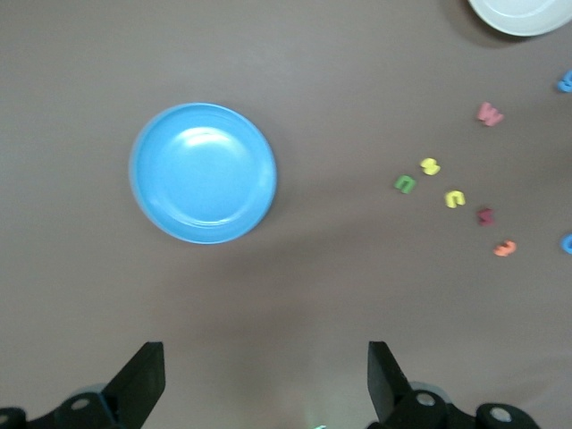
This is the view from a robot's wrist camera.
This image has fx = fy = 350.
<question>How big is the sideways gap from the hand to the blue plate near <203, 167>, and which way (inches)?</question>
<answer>4.4 in to the left</answer>
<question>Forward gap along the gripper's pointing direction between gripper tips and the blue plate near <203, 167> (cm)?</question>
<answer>34.2 cm</answer>
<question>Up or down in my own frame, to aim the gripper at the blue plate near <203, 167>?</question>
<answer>up</answer>
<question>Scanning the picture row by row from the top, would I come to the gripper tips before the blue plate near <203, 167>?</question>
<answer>no</answer>
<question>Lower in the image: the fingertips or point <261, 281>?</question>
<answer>the fingertips</answer>
